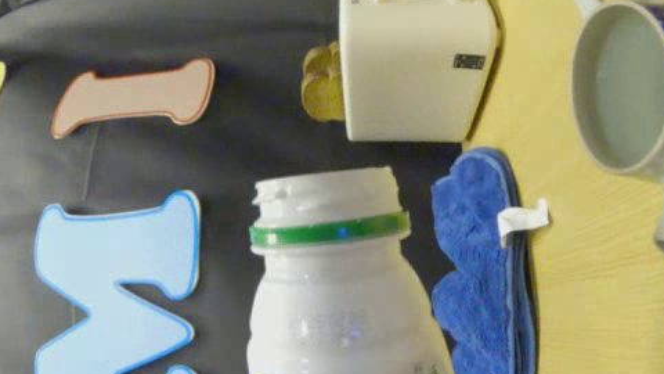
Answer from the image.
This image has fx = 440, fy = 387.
- the lid located at <325, 205> len (inches): 1.2
- camera depth of the lid located at <325, 205> (inches): 3.7
